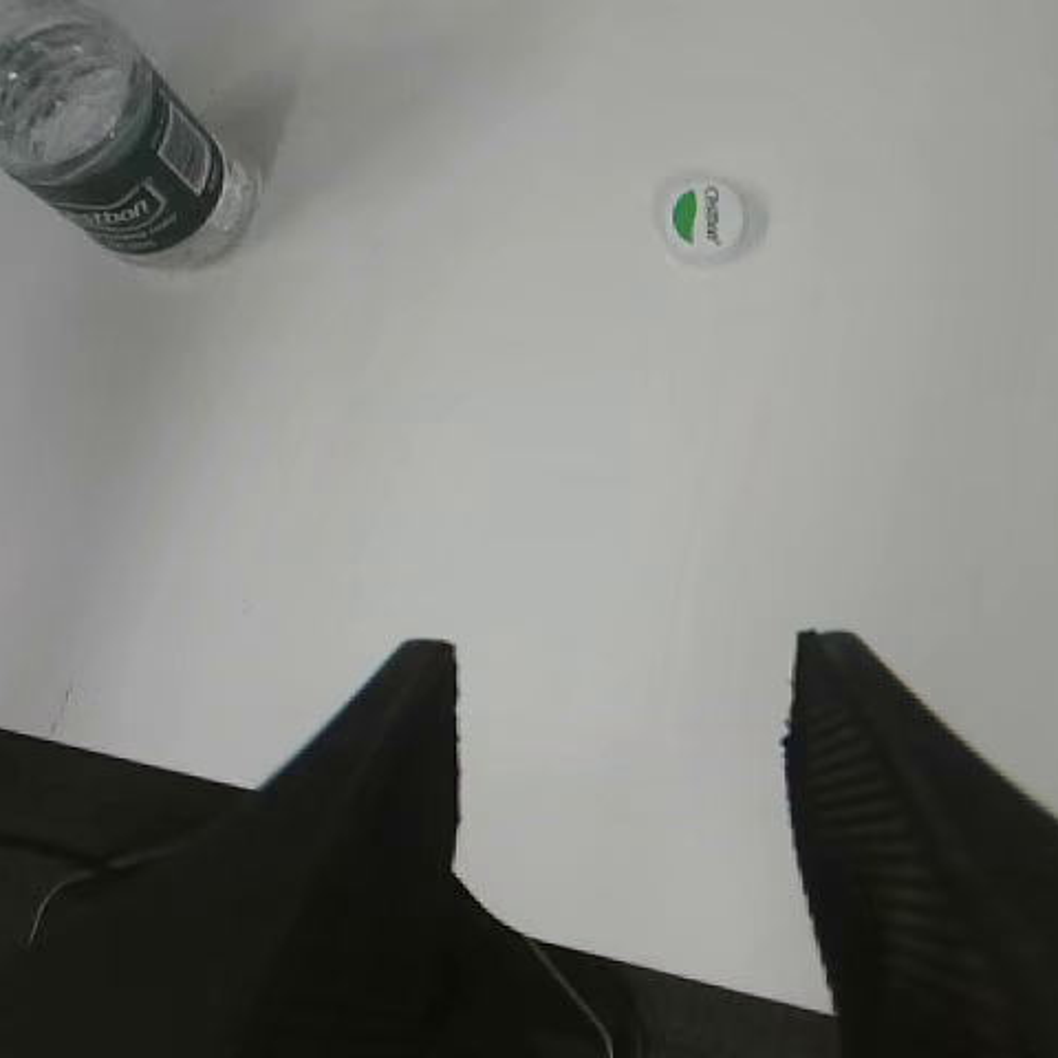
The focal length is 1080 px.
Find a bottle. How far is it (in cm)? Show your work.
Pixel: (102, 135)
Opposite edges: (21, 184), (146, 57)
Apparent size = √((146 - 21)² + (184 - 57)²) = 178 px
True size ≈ 5.6 cm
Distance = focal length × true size / apparent size = 1080 × 5.6 / 178 = 34.0 cm
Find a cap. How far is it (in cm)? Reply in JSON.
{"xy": [699, 217], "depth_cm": 41.1}
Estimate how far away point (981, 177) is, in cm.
40.8
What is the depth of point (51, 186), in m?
0.35
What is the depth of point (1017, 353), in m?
0.40
